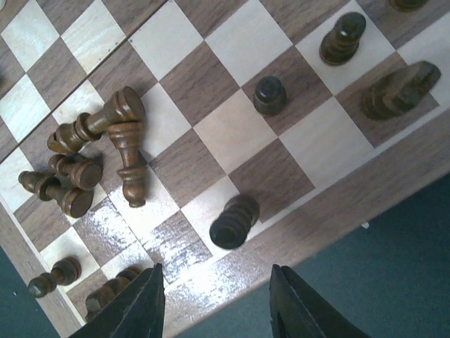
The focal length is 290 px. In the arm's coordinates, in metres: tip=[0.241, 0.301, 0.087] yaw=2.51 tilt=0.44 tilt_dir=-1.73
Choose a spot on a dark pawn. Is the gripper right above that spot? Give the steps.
Dark pawn: at (230, 229)
Spot straight below the gripper: (238, 239)
Offset right in the picture ≈ 0.004 m
Offset up in the picture ≈ 0.017 m
Picture right, in the arm's axes = (cos(yaw), sin(yaw)) = (cos(2.51), sin(2.51)) = (-0.807, 0.590)
Picture up, in the arm's axes = (-sin(yaw), cos(yaw)) = (-0.590, -0.807)
Move = offset right × picture right + offset up × picture up = 0.004 × (-0.807, 0.590) + 0.017 × (-0.590, -0.807) = (-0.013, -0.011) m
New position = tip + move = (0.241, 0.301) + (-0.013, -0.011) = (0.228, 0.290) m
Distance to move = √((-0.013)² + (-0.011)²) = 0.017 m
Lined up (within 0.02 m)? 0.017 < 0.02, so yes
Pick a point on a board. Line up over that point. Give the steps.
Board: at (194, 59)
Spot straight below the gripper: (238, 239)
Offset right in the picture ≈ -0.021 m
Offset up in the picture ≈ 0.090 m
Picture right, in the arm's axes = (cos(yaw), sin(yaw)) = (cos(2.51), sin(2.51)) = (-0.807, 0.590)
Picture up, in the arm's axes = (-sin(yaw), cos(yaw)) = (-0.590, -0.807)
Move = offset right × picture right + offset up × picture up = -0.021 × (-0.807, 0.590) + 0.090 × (-0.590, -0.807) = (-0.036, -0.085) m
New position = tip + move = (0.241, 0.301) + (-0.036, -0.085) = (0.205, 0.216) m
Distance to move = √((-0.036)² + (-0.085)²) = 0.092 m
Lined up before moving (within 0.02 m)? 0.092 ≥ 0.02, so no
